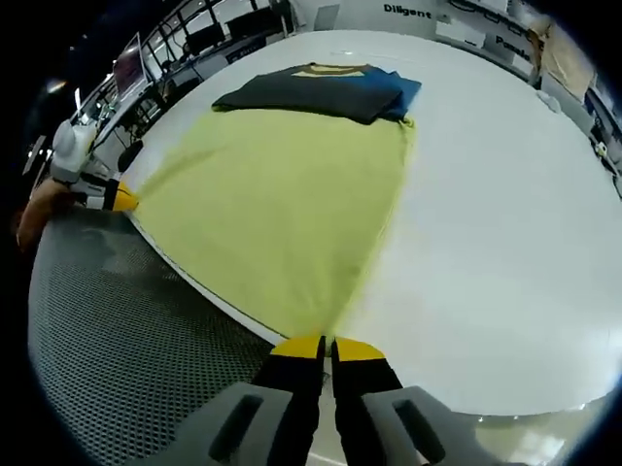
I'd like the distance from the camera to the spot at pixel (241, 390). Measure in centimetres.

I'd say 5.5 centimetres.

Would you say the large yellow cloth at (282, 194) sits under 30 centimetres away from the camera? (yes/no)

Yes.

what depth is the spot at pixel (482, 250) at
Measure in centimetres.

12.9 centimetres, roughly.

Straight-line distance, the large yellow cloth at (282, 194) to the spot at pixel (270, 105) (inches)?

About 7.1 inches.

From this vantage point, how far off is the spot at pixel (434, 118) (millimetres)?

The spot at pixel (434, 118) sits about 199 millimetres away.

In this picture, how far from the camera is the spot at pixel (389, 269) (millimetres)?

That's 137 millimetres.

